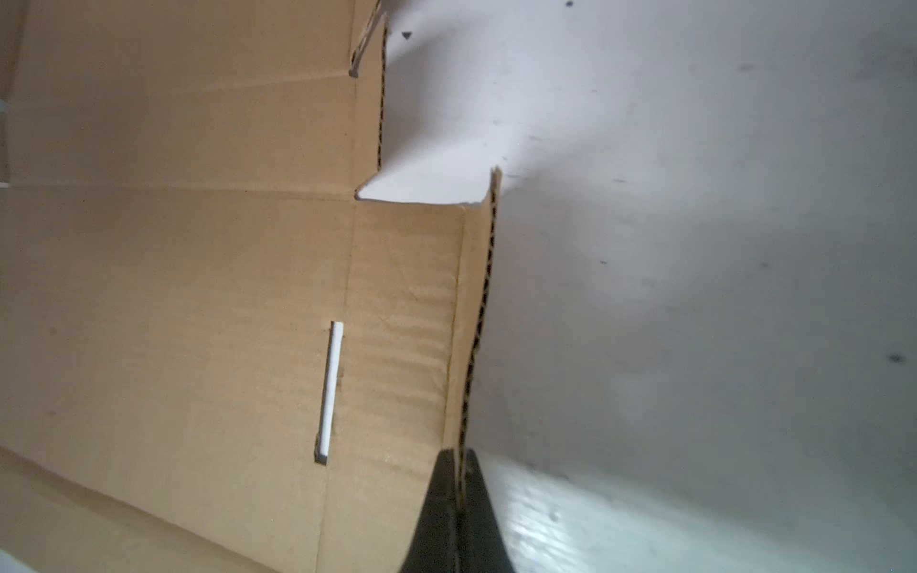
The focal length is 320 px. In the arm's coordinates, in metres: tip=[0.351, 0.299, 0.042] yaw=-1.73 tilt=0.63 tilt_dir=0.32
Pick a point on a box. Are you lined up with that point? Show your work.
Box: at (192, 241)
Spot straight below the gripper: (478, 430)
Gap right in the image ≈ -0.147 m
Gap up in the image ≈ 0.076 m
Image right, in the arm's axes = (cos(yaw), sin(yaw)) = (cos(-1.73), sin(-1.73)) = (-0.159, -0.987)
Image up, in the arm's axes = (-sin(yaw), cos(yaw)) = (0.987, -0.159)
Move = gap right × image right + gap up × image up = -0.147 × (-0.159, -0.987) + 0.076 × (0.987, -0.159) = (0.098, 0.133) m
Target = tip + move = (0.351, 0.299) + (0.098, 0.133) = (0.449, 0.432) m
Distance to move = √(0.098² + 0.133²) = 0.165 m
Lined up (within 0.02 m)? 0.165 ≥ 0.02, so no
